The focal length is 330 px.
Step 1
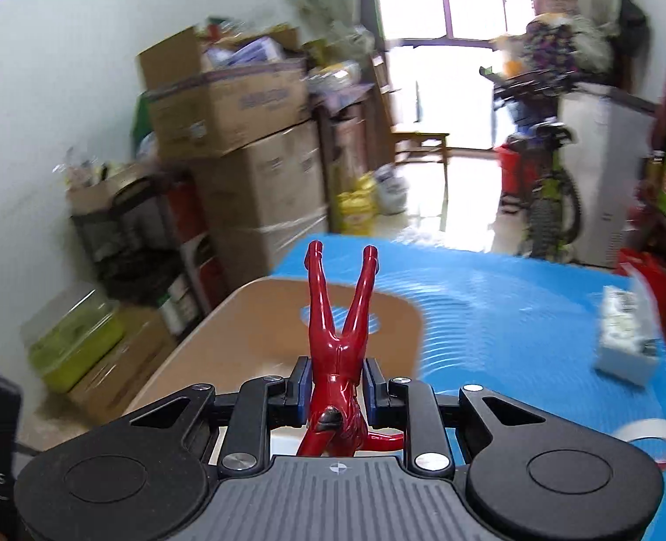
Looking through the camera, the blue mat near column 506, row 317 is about 16.1 inches away.
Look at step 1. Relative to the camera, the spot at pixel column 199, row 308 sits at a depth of 45.0 inches.
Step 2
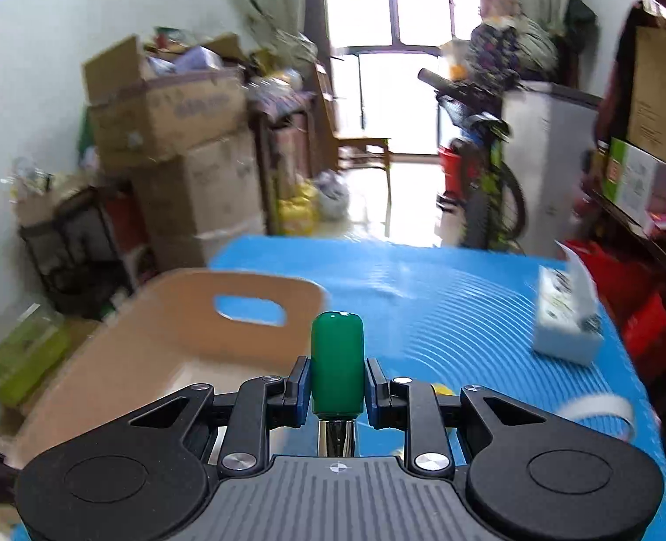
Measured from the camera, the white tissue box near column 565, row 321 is 11.8 inches away.
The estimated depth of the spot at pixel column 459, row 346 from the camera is 14.1 inches.
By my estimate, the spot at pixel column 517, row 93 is 51.2 inches from the camera.
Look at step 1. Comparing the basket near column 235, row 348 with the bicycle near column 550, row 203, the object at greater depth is the bicycle.
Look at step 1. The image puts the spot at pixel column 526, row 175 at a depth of 57.0 inches.
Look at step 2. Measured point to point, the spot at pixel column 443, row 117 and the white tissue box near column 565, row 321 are 115.5 inches apart.
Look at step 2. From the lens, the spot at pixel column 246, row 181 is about 43.8 inches away.
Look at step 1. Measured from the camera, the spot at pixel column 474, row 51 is 87.6 inches away.
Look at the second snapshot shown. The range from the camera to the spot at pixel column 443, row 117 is 106.5 inches.
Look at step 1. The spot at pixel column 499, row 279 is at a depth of 18.9 inches.
